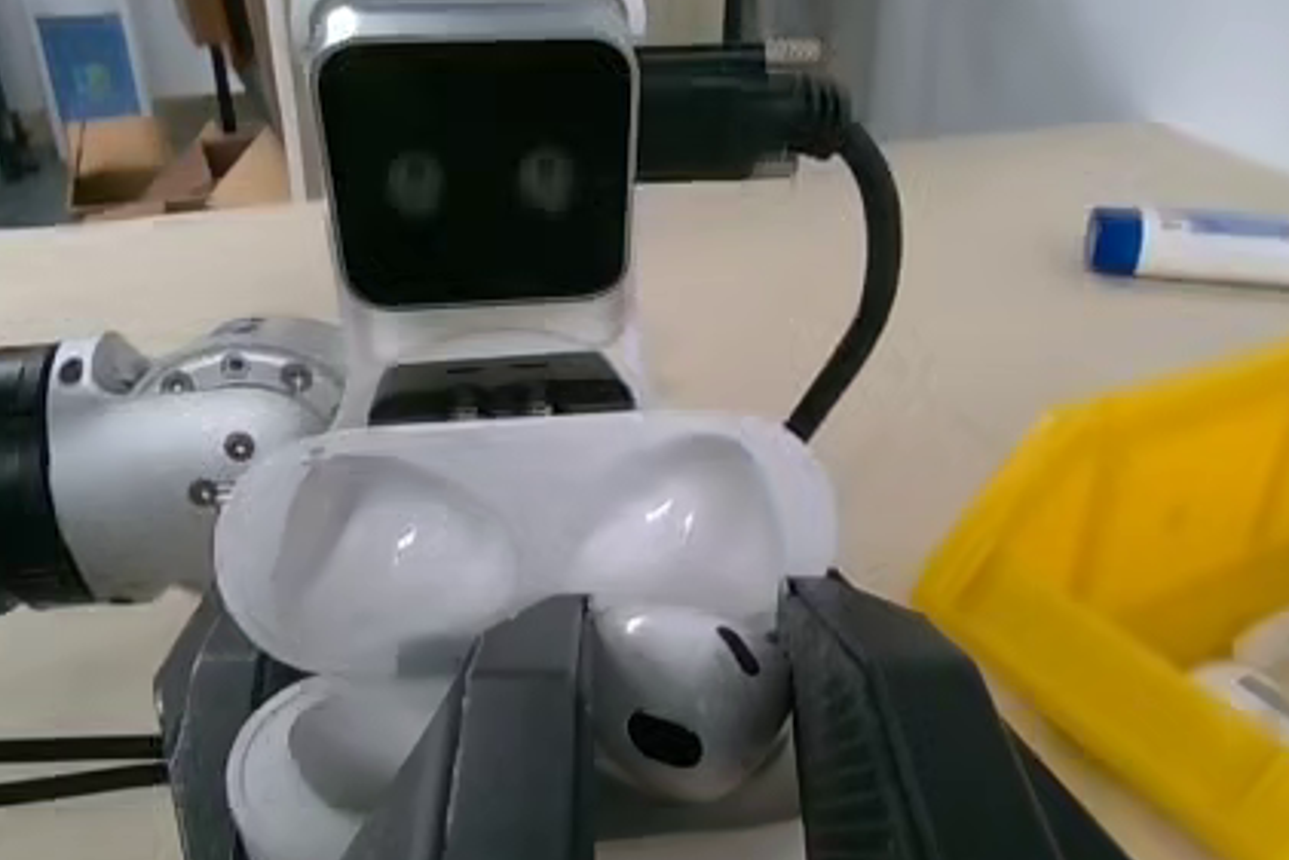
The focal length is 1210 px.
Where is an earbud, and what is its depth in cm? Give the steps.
Position in the image: (693, 687)
Endpoints: (685, 800), (694, 610)
Span in pixels = √((694 - 685)² + (800 - 610)²) = 190 px
True span ≈ 1.5 cm
Distance from the camera = focal length · true span / span in pixels = 1210 · 1.5 / 190 = 9.6 cm
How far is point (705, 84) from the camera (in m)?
0.170
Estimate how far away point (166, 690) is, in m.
0.121
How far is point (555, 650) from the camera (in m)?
0.083
